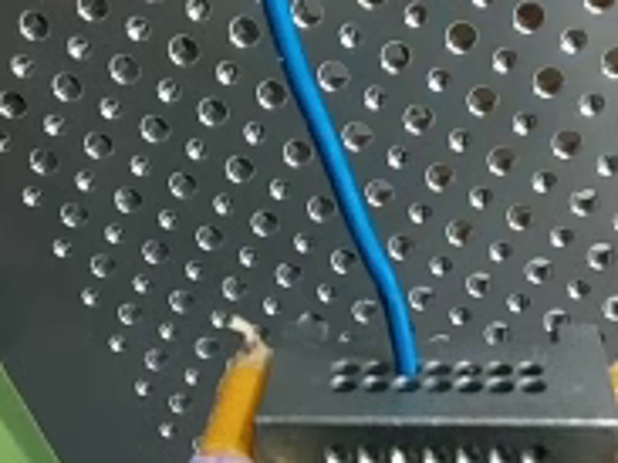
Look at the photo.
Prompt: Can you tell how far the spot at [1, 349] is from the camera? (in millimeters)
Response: about 379 millimeters

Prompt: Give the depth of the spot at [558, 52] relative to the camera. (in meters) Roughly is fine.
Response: about 0.28 meters

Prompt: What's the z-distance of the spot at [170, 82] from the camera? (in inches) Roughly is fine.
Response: about 12 inches

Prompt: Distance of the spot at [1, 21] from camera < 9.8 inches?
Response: nope

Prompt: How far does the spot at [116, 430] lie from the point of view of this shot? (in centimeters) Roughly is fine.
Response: about 39 centimeters

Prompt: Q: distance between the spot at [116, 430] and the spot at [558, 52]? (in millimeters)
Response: about 215 millimeters

